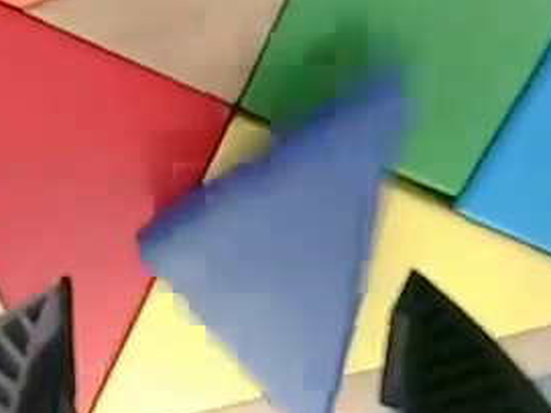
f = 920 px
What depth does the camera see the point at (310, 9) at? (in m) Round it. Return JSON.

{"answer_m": 0.13}

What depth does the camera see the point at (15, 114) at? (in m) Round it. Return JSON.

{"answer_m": 0.14}

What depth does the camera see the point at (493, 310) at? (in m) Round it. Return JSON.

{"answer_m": 0.16}

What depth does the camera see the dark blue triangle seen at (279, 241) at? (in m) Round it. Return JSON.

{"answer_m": 0.14}

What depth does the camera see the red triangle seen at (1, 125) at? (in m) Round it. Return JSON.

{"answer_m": 0.14}

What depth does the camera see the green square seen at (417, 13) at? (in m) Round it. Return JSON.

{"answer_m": 0.13}

